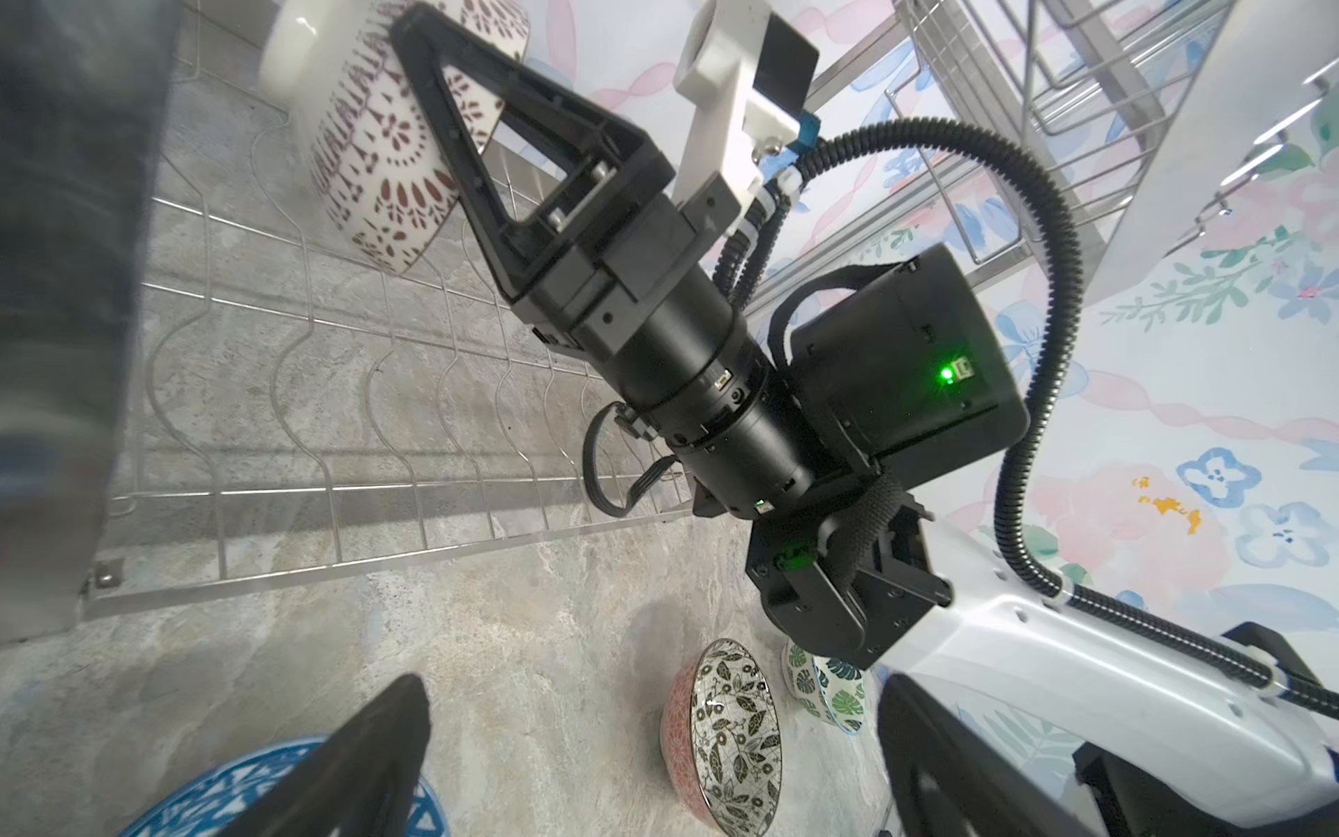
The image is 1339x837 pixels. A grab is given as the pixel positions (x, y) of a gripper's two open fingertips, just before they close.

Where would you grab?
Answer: [[446, 529], [454, 580]]

